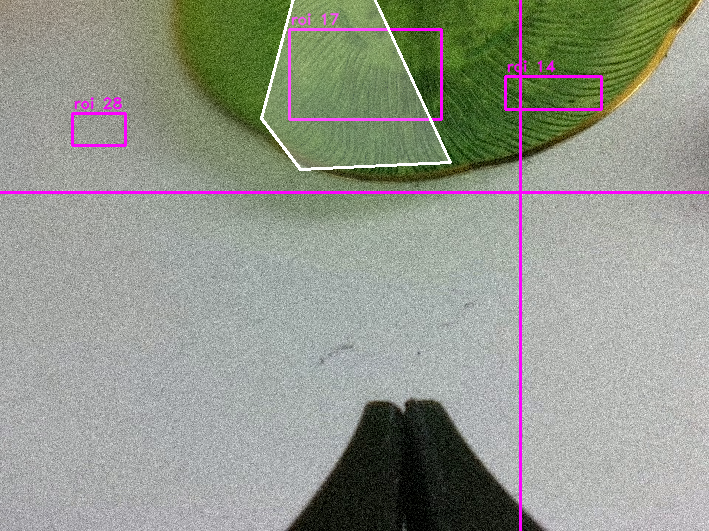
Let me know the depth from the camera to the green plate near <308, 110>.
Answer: 32.8 centimeters
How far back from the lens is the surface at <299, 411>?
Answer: 30.5 centimeters
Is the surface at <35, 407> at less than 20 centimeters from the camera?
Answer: no
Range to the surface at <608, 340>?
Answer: 27.8 centimeters
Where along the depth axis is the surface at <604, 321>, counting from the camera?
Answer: 28.0 centimeters
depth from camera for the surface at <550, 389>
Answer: 27.9 centimeters
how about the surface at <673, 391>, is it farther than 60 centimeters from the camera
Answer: no
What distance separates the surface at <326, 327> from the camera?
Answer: 31.0 centimeters
